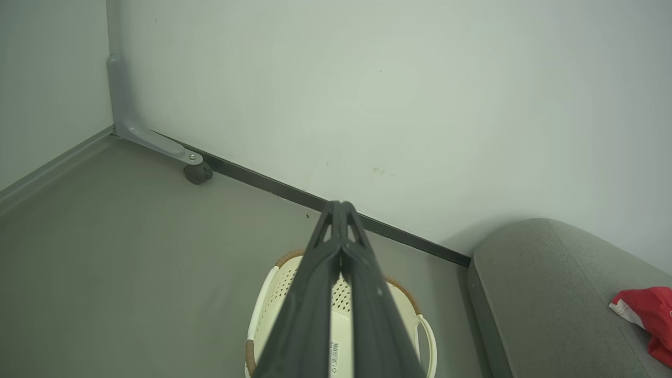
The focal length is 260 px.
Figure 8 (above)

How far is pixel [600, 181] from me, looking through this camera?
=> 22.6 inches.
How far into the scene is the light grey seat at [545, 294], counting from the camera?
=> 19.7 inches.
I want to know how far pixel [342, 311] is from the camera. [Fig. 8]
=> 20.7 inches.
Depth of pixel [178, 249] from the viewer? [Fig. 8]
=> 19.7 inches.
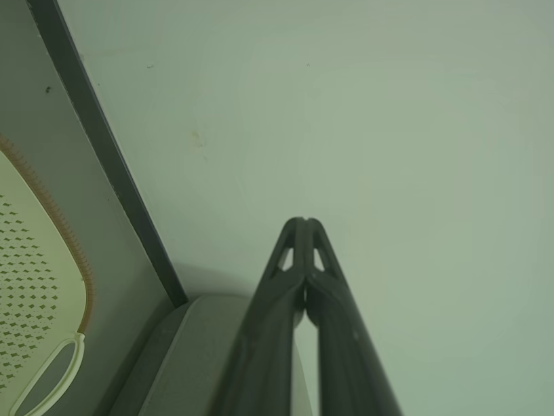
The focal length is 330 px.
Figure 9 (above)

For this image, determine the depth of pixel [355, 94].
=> 12.7 inches.
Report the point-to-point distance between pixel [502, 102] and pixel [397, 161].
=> 4.3 inches.
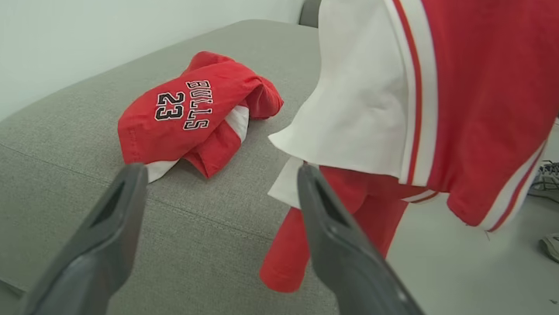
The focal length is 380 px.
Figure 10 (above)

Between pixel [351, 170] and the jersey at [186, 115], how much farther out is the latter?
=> 4.6 inches.
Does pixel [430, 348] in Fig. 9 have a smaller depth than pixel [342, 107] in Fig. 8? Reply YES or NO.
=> YES.
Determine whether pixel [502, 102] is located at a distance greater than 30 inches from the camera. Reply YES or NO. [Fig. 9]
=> NO.
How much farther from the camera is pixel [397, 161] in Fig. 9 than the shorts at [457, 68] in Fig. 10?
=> 4.8 inches.
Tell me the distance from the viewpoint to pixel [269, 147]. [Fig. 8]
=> 24.1 inches.
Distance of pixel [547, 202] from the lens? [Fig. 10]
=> 47.0 inches.
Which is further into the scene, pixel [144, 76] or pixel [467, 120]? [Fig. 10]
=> Pixel [144, 76].
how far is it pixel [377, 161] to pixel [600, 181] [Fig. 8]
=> 21.0 inches.
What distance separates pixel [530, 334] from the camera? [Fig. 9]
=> 15.5 inches.
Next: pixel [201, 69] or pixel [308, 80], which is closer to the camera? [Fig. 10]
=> Pixel [201, 69].
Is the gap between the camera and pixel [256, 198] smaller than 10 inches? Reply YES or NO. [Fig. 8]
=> NO.
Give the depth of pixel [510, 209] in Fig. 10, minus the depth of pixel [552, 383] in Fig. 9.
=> -8.4 inches.
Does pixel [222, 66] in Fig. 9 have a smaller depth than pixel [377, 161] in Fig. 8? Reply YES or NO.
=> YES.
